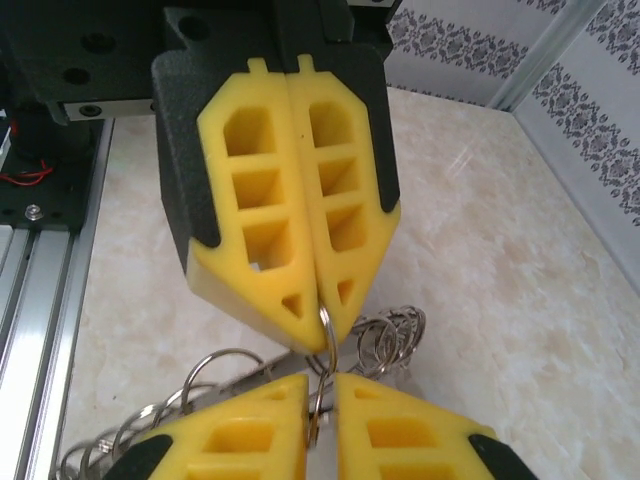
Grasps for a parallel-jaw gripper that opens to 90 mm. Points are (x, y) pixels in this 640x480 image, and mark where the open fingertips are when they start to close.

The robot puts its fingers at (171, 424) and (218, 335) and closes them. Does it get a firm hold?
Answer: No

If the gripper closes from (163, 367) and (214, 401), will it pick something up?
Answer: Yes

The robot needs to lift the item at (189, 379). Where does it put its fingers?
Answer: [[178, 365], [210, 384]]

